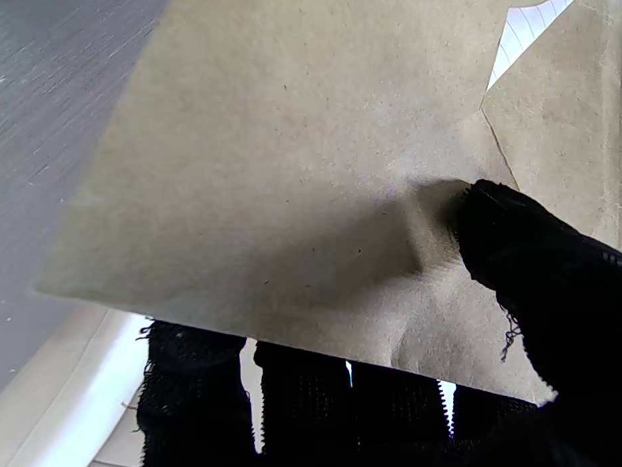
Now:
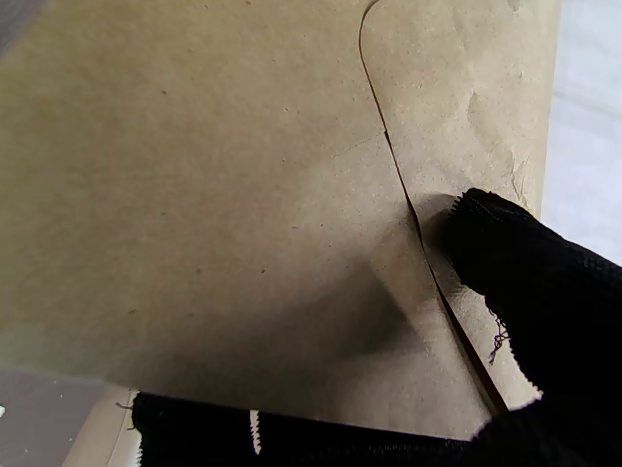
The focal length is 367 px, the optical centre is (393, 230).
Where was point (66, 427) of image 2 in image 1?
[8, 355]
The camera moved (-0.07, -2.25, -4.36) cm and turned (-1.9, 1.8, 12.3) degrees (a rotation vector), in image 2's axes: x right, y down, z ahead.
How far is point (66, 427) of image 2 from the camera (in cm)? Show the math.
In image 1: (8, 355)
Lens distortion: too large to triangulate
Estimated depth ~ 37.3 cm
